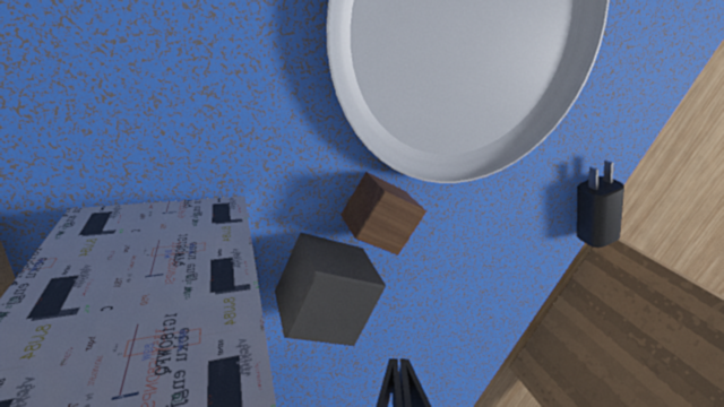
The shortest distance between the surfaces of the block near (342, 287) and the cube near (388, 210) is 1.4 centimeters.
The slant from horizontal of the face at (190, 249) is 90°.
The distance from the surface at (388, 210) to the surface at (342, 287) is 4.7 centimeters.
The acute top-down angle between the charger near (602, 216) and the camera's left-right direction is 74°.
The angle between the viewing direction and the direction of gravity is 31°.
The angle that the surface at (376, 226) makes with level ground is 0°.
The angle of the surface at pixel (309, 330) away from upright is 90°.
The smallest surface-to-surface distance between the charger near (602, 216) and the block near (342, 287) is 16.5 centimeters.
